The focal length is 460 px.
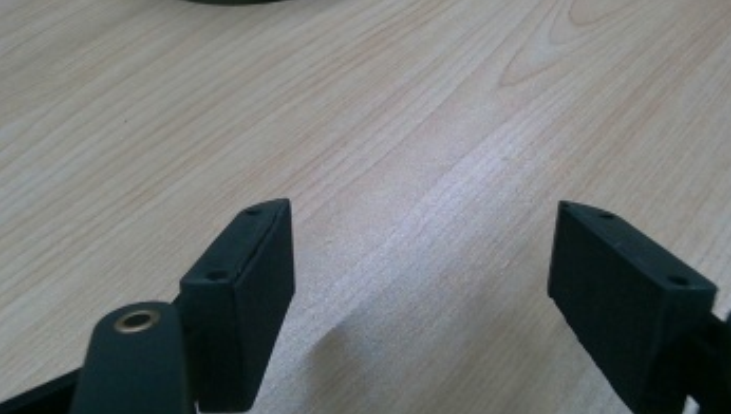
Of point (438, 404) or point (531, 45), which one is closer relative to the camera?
point (438, 404)

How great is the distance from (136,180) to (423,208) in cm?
9.6

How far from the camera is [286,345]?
0.388 feet

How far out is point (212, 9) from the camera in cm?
20.8

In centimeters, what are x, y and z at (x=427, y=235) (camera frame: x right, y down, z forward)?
(1.8, 0.8, 13.2)

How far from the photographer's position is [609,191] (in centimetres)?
13.3

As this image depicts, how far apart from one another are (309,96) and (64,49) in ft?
0.39

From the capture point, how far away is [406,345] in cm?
11.5

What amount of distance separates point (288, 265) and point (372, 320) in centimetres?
3.3

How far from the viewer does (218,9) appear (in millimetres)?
208

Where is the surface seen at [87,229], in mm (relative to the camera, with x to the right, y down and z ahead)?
(-87, 7, 146)

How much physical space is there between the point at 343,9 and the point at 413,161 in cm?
9.2

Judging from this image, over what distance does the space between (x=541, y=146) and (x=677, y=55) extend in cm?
6.8

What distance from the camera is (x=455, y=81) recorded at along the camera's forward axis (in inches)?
6.56

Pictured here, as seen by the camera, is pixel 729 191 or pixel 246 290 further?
pixel 729 191

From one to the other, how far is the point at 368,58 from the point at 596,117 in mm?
86

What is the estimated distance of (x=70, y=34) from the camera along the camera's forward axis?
0.683 feet

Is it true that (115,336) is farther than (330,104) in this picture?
No

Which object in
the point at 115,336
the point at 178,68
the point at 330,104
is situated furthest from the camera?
the point at 178,68

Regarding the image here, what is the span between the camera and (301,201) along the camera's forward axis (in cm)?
14.4

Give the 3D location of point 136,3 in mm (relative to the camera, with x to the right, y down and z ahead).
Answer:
(-108, -96, 218)

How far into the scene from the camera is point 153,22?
0.21 m

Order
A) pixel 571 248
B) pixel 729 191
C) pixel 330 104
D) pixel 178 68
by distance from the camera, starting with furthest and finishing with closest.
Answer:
pixel 178 68
pixel 330 104
pixel 729 191
pixel 571 248
